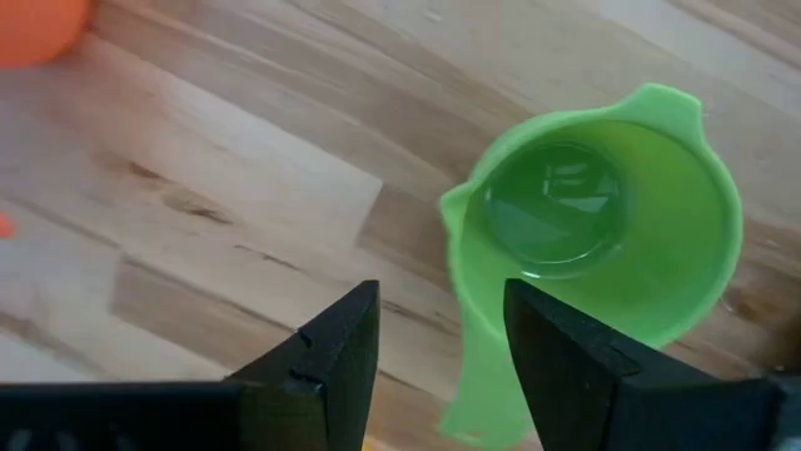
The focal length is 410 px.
If a gradient fades the image to black at its top edge, which of the handle at (469, 375) or the green cup at (588, 232) would be dimmed more?

the green cup

Sorting the image centre and the green cup at (588, 232) by x ascending, which comes first, the centre or the object?

the centre

With the picture turned half a revolution, where would the green cup at (588, 232) lie relative to the gripper, left or right?

left

